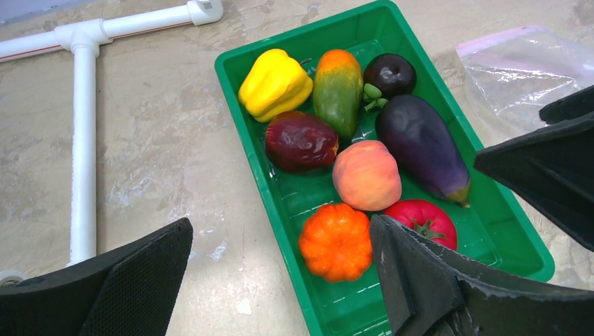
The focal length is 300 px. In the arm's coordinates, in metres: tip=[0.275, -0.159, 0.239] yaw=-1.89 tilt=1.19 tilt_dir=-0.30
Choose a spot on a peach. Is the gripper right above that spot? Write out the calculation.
Peach: at (365, 176)
Where the gripper would land: (300, 250)
Offset right in the image ≈ 0.067 m
Offset up in the image ≈ 0.071 m
Image right, in the arm's axes = (cos(yaw), sin(yaw)) = (cos(-1.89), sin(-1.89)) = (-0.314, -0.949)
Image up, in the arm's axes = (-sin(yaw), cos(yaw)) = (0.949, -0.314)
Move = offset right × image right + offset up × image up = 0.067 × (-0.314, -0.949) + 0.071 × (0.949, -0.314) = (0.046, -0.086) m
Target = tip + move = (0.275, -0.159) + (0.046, -0.086) = (0.321, -0.245) m
Distance to move = √(0.046² + (-0.086)²) = 0.098 m
Lined up (within 0.02 m)? 0.098 ≥ 0.02, so no
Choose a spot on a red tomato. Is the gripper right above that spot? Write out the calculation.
Red tomato: at (415, 213)
Where the gripper would land: (300, 250)
Offset right in the image ≈ 0.118 m
Offset up in the image ≈ 0.036 m
Image right, in the arm's axes = (cos(yaw), sin(yaw)) = (cos(-1.89), sin(-1.89)) = (-0.314, -0.949)
Image up, in the arm's axes = (-sin(yaw), cos(yaw)) = (0.949, -0.314)
Move = offset right × image right + offset up × image up = 0.118 × (-0.314, -0.949) + 0.036 × (0.949, -0.314) = (-0.003, -0.123) m
Target = tip + move = (0.275, -0.159) + (-0.003, -0.123) = (0.272, -0.282) m
Distance to move = √((-0.003)² + (-0.123)²) = 0.123 m
Lined up (within 0.02 m)? 0.123 ≥ 0.02, so no
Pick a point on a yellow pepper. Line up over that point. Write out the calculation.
Yellow pepper: at (277, 85)
Where the gripper would land: (300, 250)
Offset right in the image ≈ -0.026 m
Offset up in the image ≈ 0.187 m
Image right, in the arm's axes = (cos(yaw), sin(yaw)) = (cos(-1.89), sin(-1.89)) = (-0.314, -0.949)
Image up, in the arm's axes = (-sin(yaw), cos(yaw)) = (0.949, -0.314)
Move = offset right × image right + offset up × image up = -0.026 × (-0.314, -0.949) + 0.187 × (0.949, -0.314) = (0.186, -0.034) m
Target = tip + move = (0.275, -0.159) + (0.186, -0.034) = (0.461, -0.193) m
Distance to move = √(0.186² + (-0.034)²) = 0.189 m
Lined up to begin with (within 0.02 m)? 0.189 ≥ 0.02, so no
